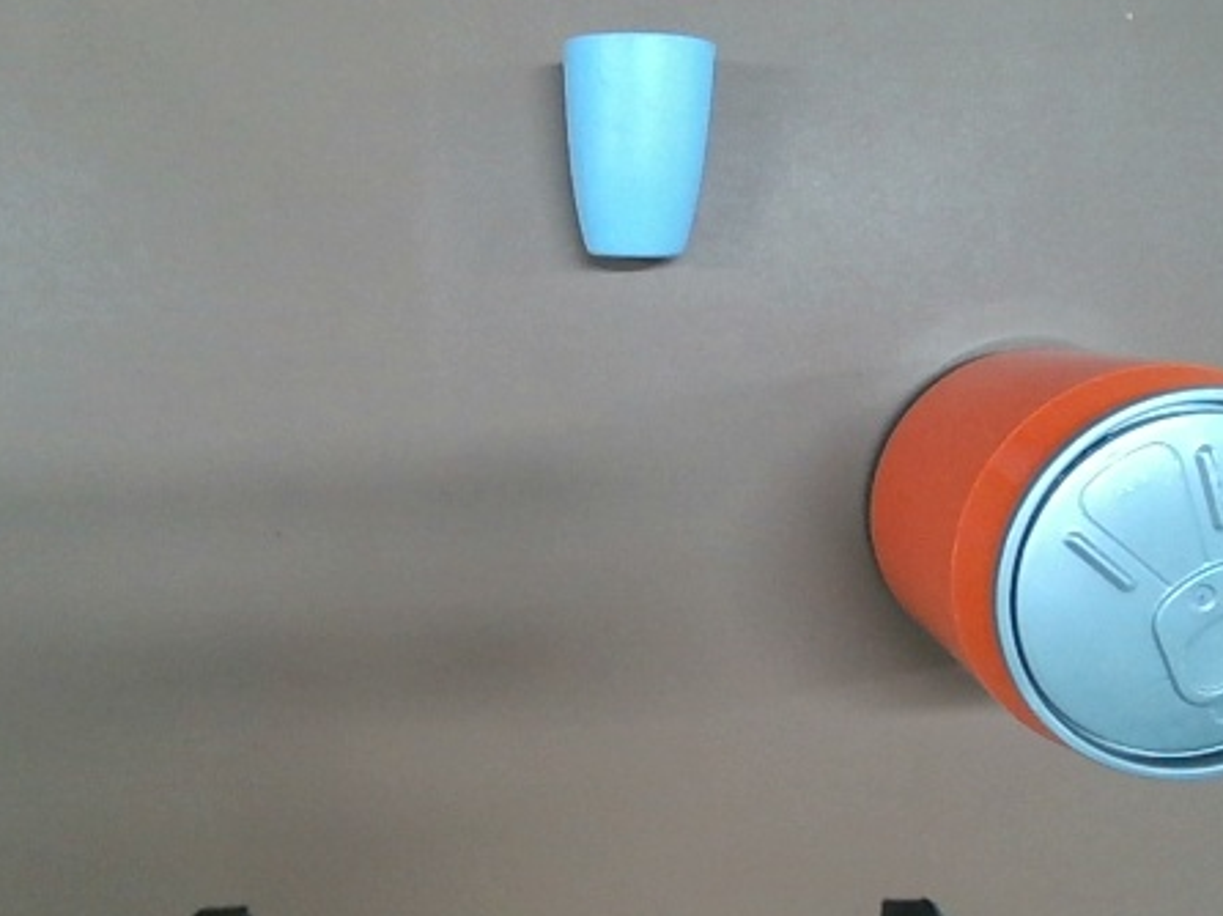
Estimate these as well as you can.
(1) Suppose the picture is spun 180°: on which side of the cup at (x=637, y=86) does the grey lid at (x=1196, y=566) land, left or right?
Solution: Left
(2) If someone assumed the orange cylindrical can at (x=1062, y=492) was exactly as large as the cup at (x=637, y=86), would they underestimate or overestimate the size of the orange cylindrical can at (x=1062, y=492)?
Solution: Underestimate
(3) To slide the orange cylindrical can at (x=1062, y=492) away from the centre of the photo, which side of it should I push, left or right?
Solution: Left
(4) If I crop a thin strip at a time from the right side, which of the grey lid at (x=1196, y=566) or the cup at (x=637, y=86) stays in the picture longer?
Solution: The cup
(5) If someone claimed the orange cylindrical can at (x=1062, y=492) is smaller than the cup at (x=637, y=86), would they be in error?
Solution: Yes
